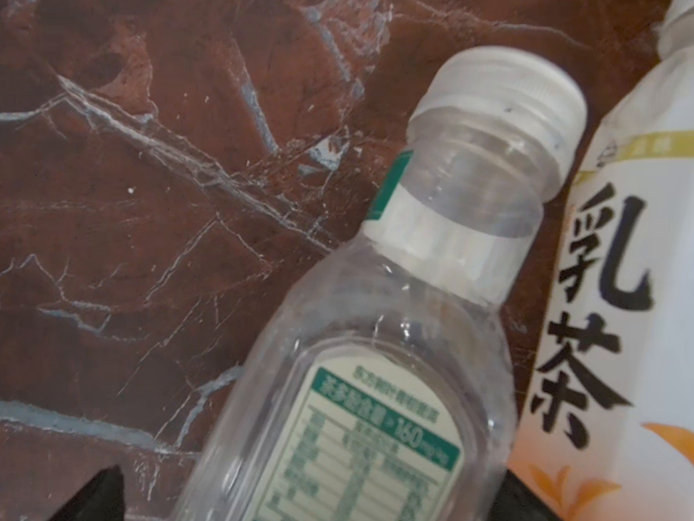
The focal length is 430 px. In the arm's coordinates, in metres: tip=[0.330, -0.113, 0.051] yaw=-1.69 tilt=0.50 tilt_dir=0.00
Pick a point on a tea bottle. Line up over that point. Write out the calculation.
Tea bottle: pixel (682, 334)
Going straight down, the gripper lands at: (299, 498)
Offset right in the image ≈ 0.074 m
Offset up in the image ≈ 0.035 m
Image right, in the arm's axes = (cos(yaw), sin(yaw)) = (cos(-1.69), sin(-1.69)) = (-0.119, -0.993)
Image up, in the arm's axes = (-sin(yaw), cos(yaw)) = (0.993, -0.119)
Move = offset right × image right + offset up × image up = 0.074 × (-0.119, -0.993) + 0.035 × (0.993, -0.119) = (0.026, -0.078) m
Goal = tip + move = (0.330, -0.113) + (0.026, -0.078) = (0.356, -0.191) m
Length of the move = √(0.026² + (-0.078)²) = 0.082 m
Lined up to begin with (within 0.02 m)? 0.082 ≥ 0.02, so no
